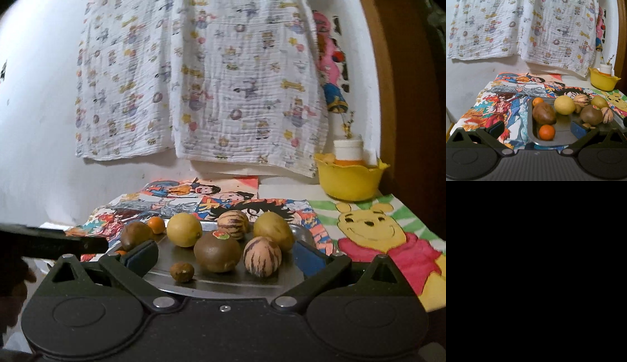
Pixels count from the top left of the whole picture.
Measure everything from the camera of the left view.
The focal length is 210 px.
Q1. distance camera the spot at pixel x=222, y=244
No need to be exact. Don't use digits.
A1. Twenty-five centimetres

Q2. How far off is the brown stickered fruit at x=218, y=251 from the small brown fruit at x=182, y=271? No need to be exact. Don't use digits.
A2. Five centimetres

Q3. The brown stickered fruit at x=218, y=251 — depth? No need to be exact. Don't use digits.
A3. Twenty-five centimetres

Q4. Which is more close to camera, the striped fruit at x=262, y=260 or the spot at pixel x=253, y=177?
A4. The striped fruit at x=262, y=260

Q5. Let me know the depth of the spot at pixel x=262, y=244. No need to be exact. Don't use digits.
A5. Twenty-four centimetres

